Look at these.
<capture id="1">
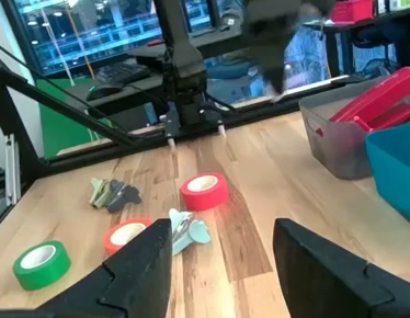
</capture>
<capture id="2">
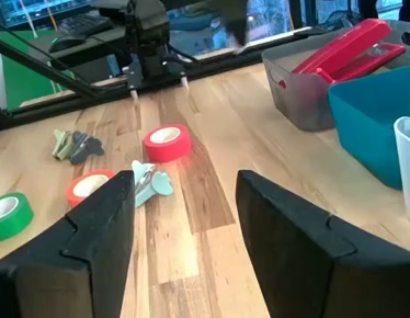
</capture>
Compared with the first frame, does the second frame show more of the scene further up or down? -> Down.
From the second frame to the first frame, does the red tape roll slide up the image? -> No.
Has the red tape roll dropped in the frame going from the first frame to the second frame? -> No.
